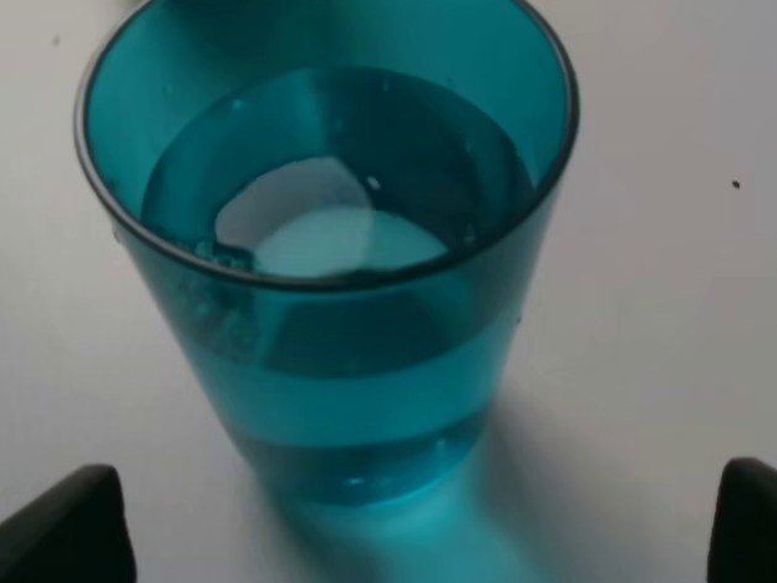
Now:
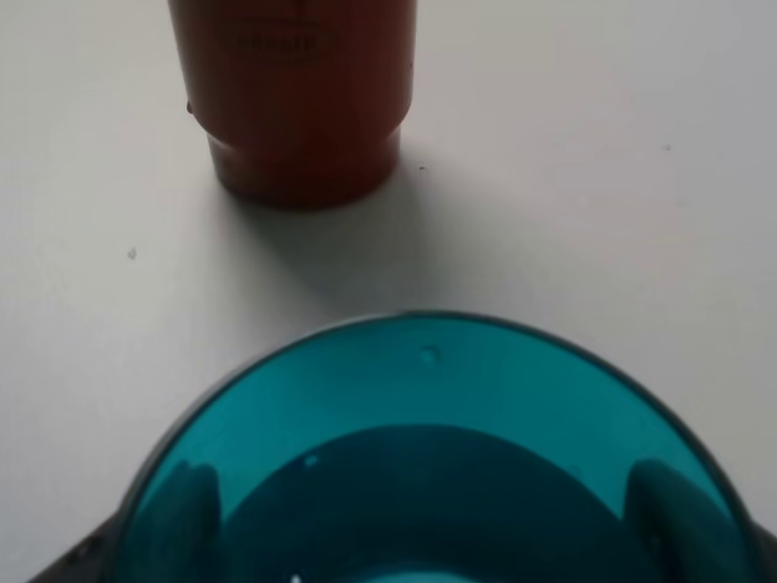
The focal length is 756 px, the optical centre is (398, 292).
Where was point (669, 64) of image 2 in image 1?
out of view
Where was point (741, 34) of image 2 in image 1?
out of view
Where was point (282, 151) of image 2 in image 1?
out of view
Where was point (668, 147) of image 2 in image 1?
out of view
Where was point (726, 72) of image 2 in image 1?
out of view
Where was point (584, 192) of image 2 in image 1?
out of view
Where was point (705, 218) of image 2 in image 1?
out of view
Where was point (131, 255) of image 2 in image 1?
[58, 43]
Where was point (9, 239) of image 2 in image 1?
out of view
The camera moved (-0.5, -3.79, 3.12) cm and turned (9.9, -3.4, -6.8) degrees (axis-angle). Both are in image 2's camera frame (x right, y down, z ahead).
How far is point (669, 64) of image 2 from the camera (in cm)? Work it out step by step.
Same point in image 1: out of view, so can't triangulate
Estimated depth ≈ 32.7 cm
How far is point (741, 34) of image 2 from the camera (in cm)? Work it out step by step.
Same point in image 1: out of view, so can't triangulate
Estimated depth ≈ 34.5 cm
